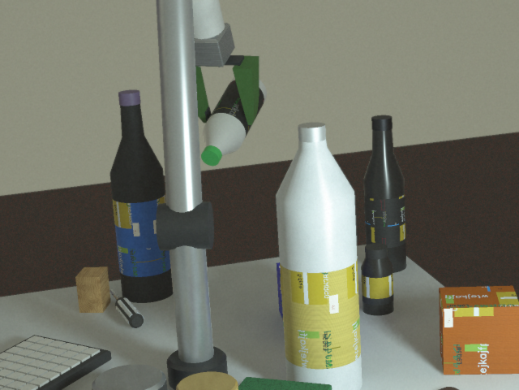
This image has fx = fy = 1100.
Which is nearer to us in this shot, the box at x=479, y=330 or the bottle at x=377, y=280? The box.
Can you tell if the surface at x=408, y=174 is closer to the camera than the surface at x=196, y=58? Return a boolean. False
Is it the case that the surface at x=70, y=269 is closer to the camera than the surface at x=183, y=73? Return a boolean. False
